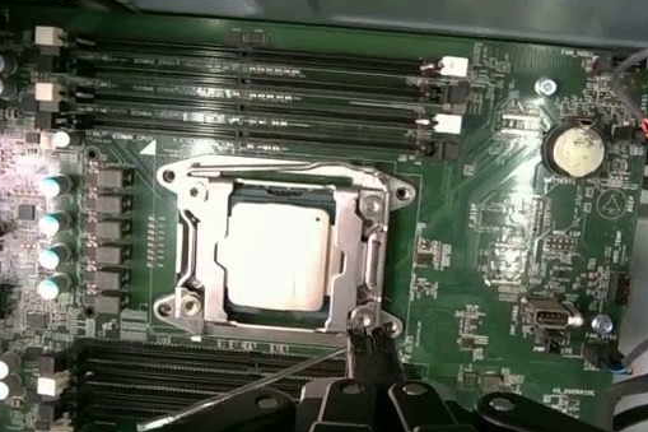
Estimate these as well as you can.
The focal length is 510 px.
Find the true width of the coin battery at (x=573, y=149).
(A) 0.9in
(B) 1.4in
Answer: (A) 0.9in
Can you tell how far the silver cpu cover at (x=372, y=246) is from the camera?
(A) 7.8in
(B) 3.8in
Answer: (A) 7.8in
